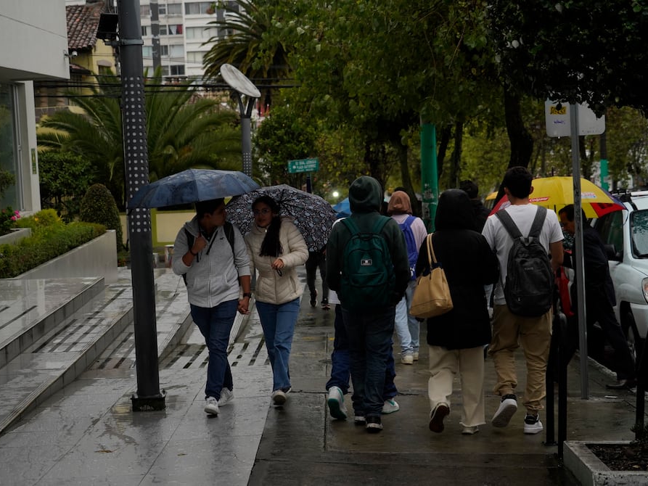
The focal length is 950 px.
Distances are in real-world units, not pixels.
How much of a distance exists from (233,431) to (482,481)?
196 cm

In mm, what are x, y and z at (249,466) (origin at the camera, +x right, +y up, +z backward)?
(-479, -1431, -6103)

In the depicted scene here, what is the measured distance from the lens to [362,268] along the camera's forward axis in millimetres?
6810

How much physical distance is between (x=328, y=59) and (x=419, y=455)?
11.8 metres

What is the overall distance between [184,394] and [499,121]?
1415cm

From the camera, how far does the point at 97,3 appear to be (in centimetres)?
5624

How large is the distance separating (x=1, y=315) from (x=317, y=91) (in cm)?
999

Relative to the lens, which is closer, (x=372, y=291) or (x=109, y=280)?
(x=372, y=291)

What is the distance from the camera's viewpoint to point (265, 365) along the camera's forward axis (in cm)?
1000

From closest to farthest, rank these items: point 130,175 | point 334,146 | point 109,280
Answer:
1. point 130,175
2. point 109,280
3. point 334,146

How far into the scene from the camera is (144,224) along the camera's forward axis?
773 centimetres

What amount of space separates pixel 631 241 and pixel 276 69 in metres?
30.4

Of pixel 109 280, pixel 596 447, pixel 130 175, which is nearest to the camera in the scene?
pixel 596 447

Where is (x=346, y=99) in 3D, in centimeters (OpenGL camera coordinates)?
(47, 296, -1969)

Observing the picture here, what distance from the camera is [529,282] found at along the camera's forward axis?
6867mm

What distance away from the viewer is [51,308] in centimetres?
1145

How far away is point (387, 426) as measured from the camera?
731 centimetres

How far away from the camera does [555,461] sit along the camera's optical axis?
6.36 m

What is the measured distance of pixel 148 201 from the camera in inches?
285

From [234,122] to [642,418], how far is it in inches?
1288

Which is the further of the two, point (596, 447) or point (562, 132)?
point (562, 132)

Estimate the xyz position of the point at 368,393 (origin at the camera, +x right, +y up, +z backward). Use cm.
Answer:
(33, -111, -704)

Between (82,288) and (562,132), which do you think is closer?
(562,132)
